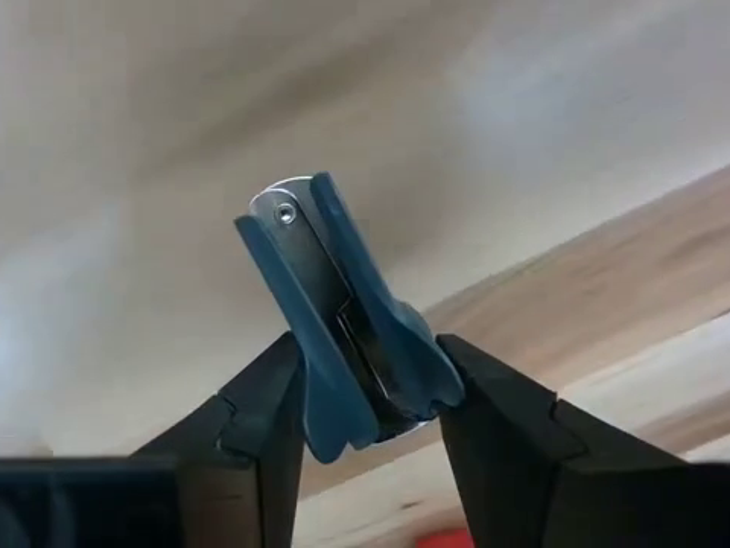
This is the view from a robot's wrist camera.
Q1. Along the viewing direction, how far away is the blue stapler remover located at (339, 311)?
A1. 9.8 cm

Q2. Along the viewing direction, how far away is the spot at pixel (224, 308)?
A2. 13.4 cm

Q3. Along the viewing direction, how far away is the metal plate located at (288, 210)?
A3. 9.6 cm

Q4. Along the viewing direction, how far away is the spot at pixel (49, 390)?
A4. 13.4 cm

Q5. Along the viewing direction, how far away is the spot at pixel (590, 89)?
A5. 12.9 cm

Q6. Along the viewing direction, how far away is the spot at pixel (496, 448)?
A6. 7.4 cm

